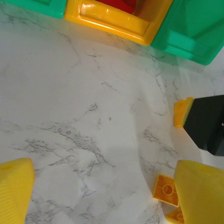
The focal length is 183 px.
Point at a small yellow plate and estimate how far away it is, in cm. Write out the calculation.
Location: (166, 189)
Edge pixels: (164, 202), (171, 177)
Apparent size = sqrt((171 - 164)^2 + (202 - 177)^2) = 26 px
Actual size ≈ 3.2 cm
Depth = focal length * actual size / apparent size = 183 * 3.2 / 26 = 22.5 cm
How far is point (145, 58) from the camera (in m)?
0.284
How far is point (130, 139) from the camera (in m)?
0.246
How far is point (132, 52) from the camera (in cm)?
27.6
